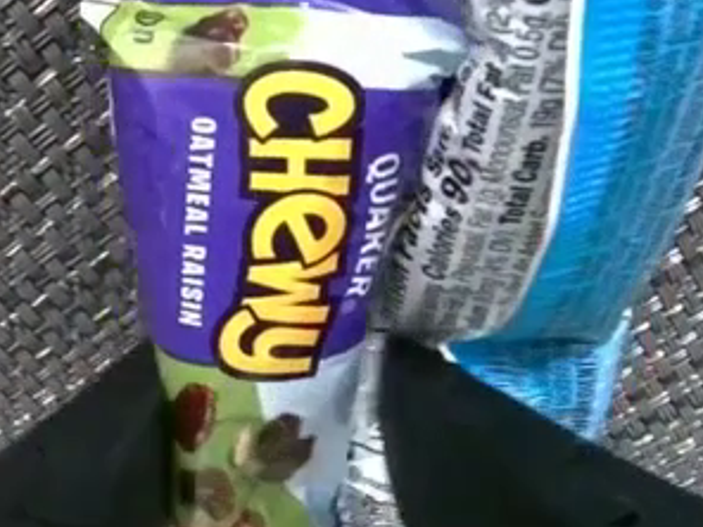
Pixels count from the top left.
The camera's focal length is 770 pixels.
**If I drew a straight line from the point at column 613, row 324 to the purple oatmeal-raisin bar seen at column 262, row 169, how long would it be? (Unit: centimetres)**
About 5.1cm

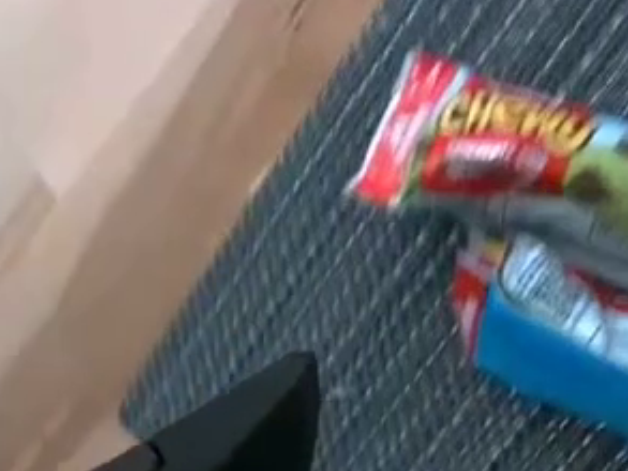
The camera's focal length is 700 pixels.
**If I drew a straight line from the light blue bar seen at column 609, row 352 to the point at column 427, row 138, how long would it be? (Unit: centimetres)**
About 6.1cm

